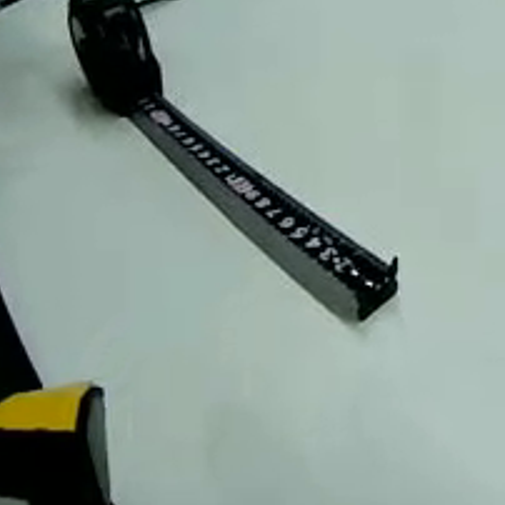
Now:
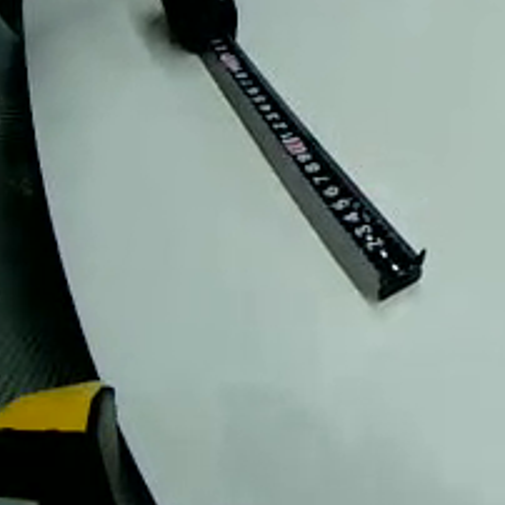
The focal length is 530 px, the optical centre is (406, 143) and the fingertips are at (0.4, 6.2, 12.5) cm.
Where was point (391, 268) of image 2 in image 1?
[366, 284]
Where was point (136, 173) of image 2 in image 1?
[81, 238]
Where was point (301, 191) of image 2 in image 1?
[255, 227]
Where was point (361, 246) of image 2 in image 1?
[329, 269]
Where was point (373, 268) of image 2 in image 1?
[347, 289]
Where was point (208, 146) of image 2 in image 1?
[150, 201]
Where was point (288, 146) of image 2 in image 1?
[234, 186]
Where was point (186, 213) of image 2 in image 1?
[139, 270]
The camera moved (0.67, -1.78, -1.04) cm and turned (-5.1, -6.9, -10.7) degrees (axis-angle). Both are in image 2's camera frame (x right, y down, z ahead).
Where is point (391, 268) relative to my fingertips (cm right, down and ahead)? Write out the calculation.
Same point in image 1: (366, 284)
Lens distortion: small
Without the rotation = (366, 284) rotated by (5.1, 6.9, 10.7) degrees = (409, 231)
Disparity in y = 231 − 268 = -37 px
Pixels from centre = 231 − 143 = 88 px
Depth = (focal length × move down − pixels from centre × move ahead) ÷ disparity = (530 × (-1.78) − 88 × (-1.04)) ÷ (-37) = (-943.4 − (-91.52)) ÷ (-37) = -851.88 ÷ (-37) = 23.0 cm
Right of the camera = (x − centre x) × depth ÷ focal length = (391 − 406) × 23.0 ÷ 530 = -0.7 cm
Down from the camera = (y − centre y) × depth ÷ focal length = (268 − 143) × 23.0 ÷ 530 = 5.4 cm
Offset = (right, down, depth) − fingertips = (-0.7, 5.4, 23.0) − (0.4, 6.2, 12.5) = (-1.1, -0.8, 10.5) cm
Between the fingers? no
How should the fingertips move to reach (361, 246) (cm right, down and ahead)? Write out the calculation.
Same point in image 1: (329, 269)
Lens distortion: small
Without the rotation = (329, 269) rotated by (5.1, 6.9, 10.7) degrees = (377, 209)
Disparity in y = 209 − 246 = -37 px
Pixels from centre = 209 − 143 = 66 px
Depth = (focal length × move down − pixels from centre × move ahead) ÷ disparity = (530 × (-1.78) − 66 × (-1.04)) ÷ (-37) = (-943.4 − (-68.64)) ÷ (-37) = -874.76 ÷ (-37) = 23.6 cm
Right of the camera = (x − centre x) × depth ÷ focal length = (361 − 406) × 23.6 ÷ 530 = -2.0 cm
Down from the camera = (y − centre y) × depth ÷ focal length = (246 − 143) × 23.6 ÷ 530 = 4.6 cm
Offset = (right, down, depth) − fingertips = (-2.0, 4.6, 23.6) − (0.4, 6.2, 12.5) = (-2.4, -1.6, 11.1) cm
Between the fingers? no
